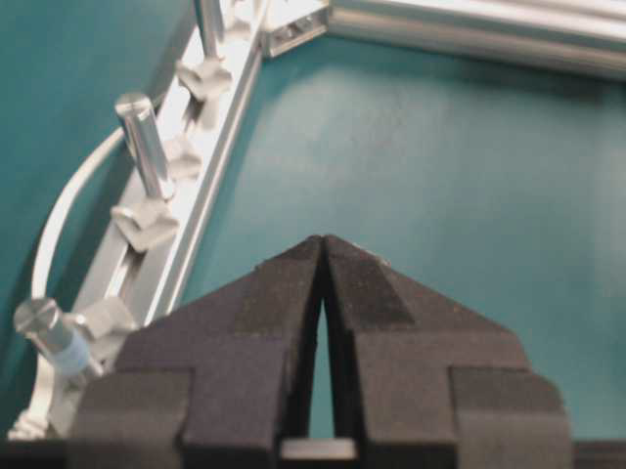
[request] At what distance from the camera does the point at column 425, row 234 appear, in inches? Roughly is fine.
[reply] 11 inches
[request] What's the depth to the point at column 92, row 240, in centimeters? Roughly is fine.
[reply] 28 centimeters
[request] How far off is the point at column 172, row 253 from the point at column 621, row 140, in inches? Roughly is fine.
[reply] 9 inches
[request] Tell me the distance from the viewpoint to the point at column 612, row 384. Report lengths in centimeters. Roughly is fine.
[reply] 9 centimeters
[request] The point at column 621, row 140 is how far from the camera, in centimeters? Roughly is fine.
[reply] 32 centimeters
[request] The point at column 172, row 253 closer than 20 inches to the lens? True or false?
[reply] true
